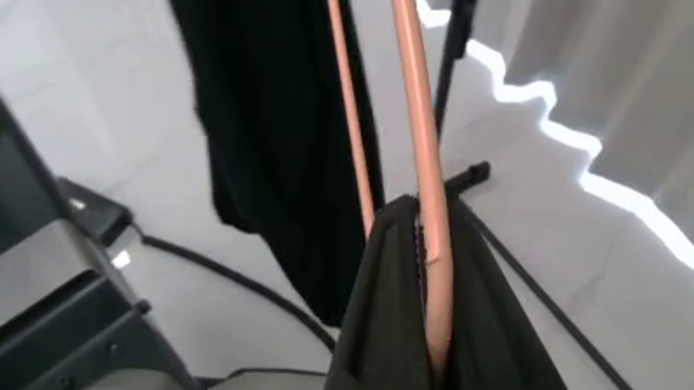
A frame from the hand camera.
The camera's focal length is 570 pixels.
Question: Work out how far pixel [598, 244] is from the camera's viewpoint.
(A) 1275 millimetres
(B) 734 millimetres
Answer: A

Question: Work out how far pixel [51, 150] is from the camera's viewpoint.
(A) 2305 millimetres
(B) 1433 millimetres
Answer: B

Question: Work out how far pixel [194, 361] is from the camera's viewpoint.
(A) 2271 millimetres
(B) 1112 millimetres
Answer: B

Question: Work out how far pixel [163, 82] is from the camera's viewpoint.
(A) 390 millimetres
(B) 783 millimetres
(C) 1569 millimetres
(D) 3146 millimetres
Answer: C

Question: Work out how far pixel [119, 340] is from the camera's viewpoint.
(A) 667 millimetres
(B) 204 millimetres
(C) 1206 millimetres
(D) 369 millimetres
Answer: D

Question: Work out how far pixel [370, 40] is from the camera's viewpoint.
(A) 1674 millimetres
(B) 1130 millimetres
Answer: A

